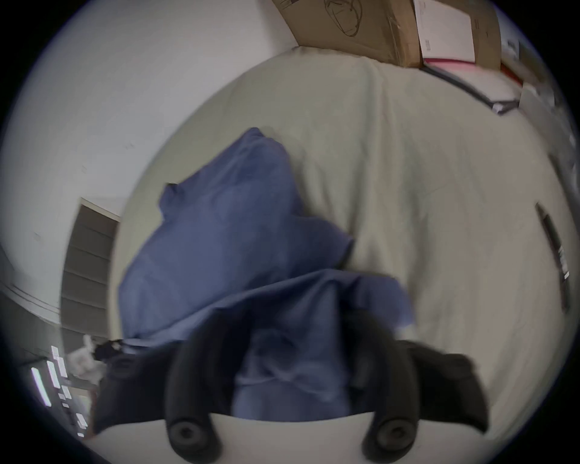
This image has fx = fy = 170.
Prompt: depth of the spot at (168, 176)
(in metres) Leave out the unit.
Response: 0.348

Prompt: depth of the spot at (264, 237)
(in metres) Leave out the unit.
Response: 0.141

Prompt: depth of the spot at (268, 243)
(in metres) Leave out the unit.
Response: 0.139

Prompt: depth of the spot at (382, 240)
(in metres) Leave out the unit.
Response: 0.104

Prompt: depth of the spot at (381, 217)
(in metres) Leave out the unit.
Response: 0.109

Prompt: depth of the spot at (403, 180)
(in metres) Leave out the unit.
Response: 0.109

